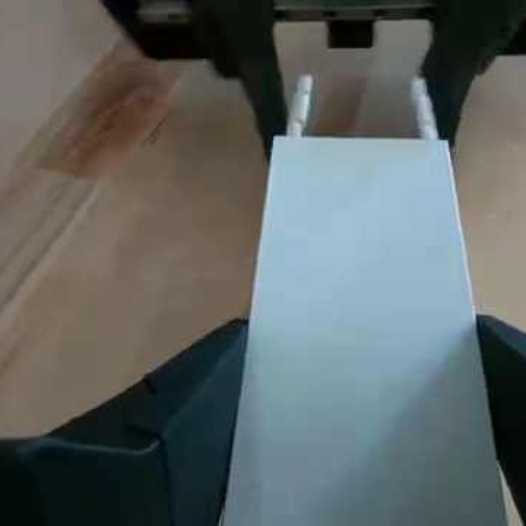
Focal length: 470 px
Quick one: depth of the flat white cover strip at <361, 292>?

approximately 3.9 inches

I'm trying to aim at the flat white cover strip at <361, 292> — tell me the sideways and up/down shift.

0.2 inches to the left, 0.6 inches up

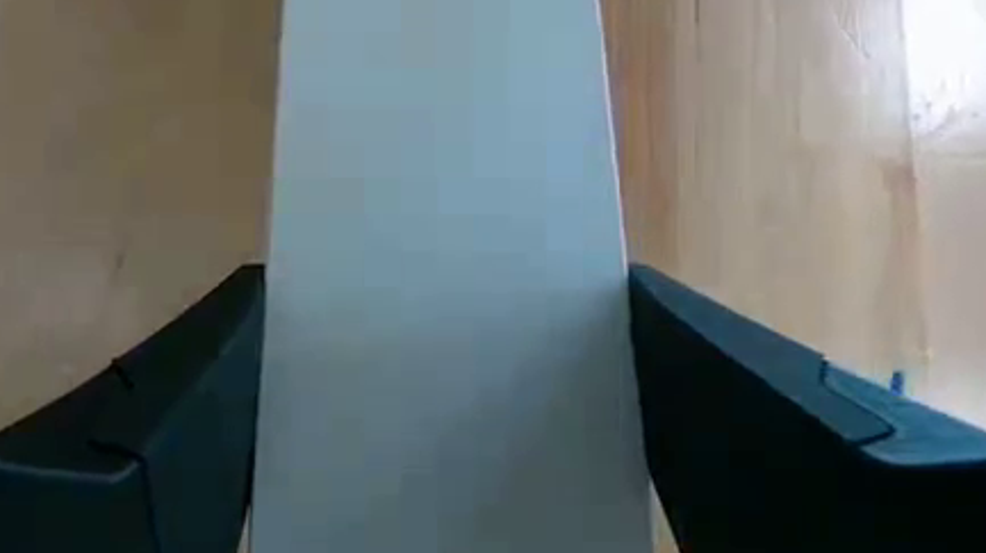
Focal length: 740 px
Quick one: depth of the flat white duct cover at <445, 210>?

approximately 3.7 inches

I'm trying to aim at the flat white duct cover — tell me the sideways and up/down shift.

0.2 inches to the left, 0.8 inches up

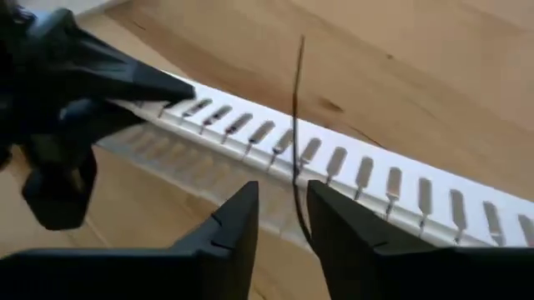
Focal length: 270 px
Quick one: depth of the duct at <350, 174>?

approximately 5.4 inches

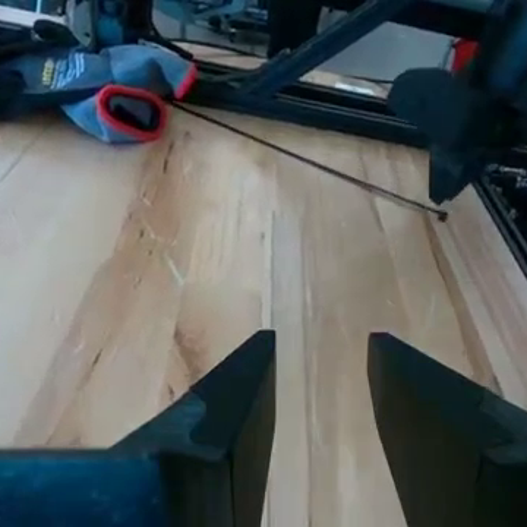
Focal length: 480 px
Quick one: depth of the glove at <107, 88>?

approximately 14.1 inches

